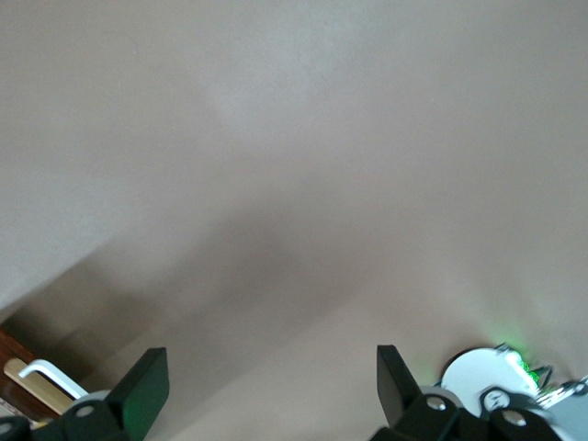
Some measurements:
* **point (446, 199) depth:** 0.611 m
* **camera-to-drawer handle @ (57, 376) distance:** 0.479 m
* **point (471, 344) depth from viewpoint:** 0.703 m
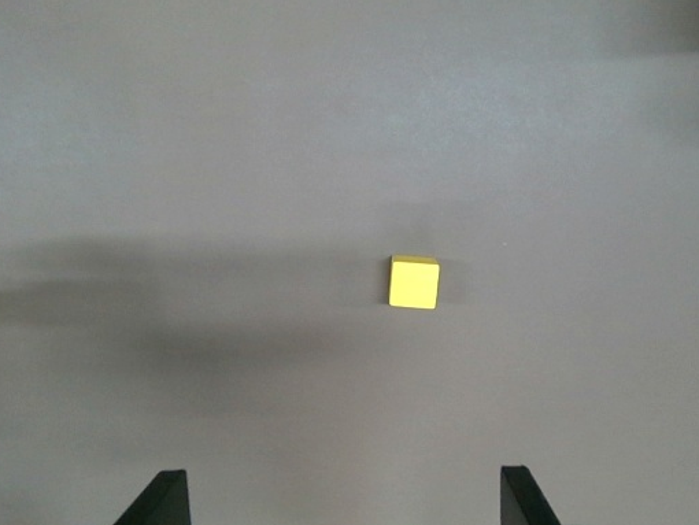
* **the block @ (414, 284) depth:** 0.561 m
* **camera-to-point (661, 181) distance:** 0.573 m
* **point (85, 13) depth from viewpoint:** 0.582 m
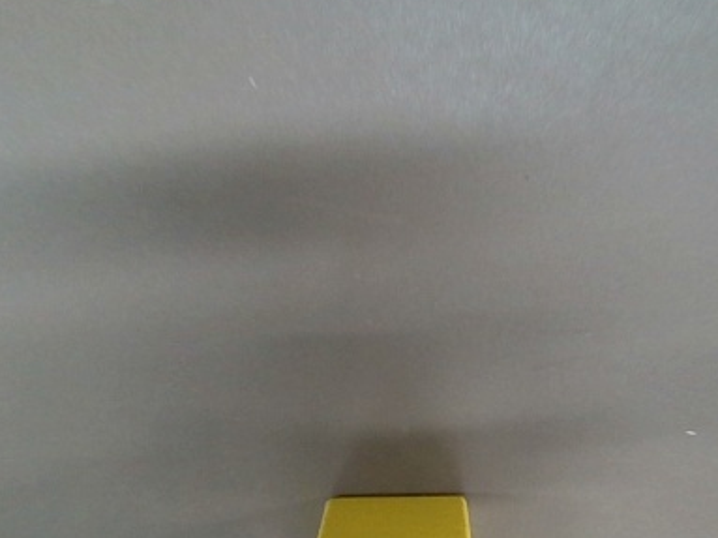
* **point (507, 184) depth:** 0.222 m
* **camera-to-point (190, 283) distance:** 0.238 m
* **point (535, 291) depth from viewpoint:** 0.228 m
